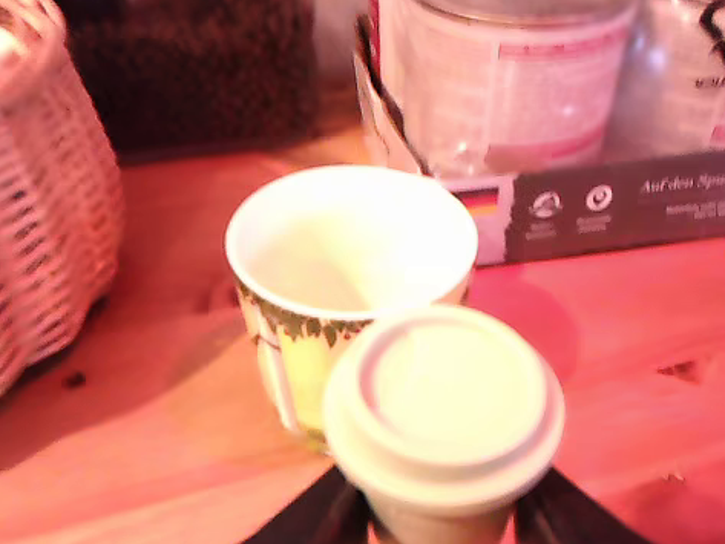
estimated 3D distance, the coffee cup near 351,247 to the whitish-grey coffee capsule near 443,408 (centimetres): 18
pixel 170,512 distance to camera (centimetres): 24
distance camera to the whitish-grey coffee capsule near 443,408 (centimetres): 10
